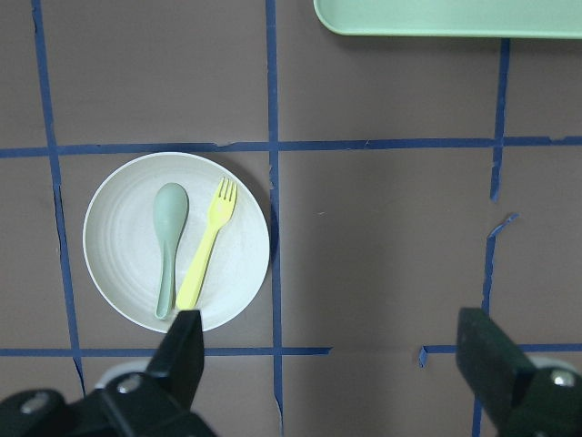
Ignoring left-right and up-down, how far ahead of the fingers along the approach axis is the plate at (120, 241)? Answer in cm. Answer: 30.2cm.
how far is the hand from the fork at (223, 202) at the finger tips
Answer in cm. Answer: About 31.6cm.
How much lateral travel brings the tool tip in line with the plate at (120, 241)? Answer in cm. Answer: Close to 21.5cm to the left.
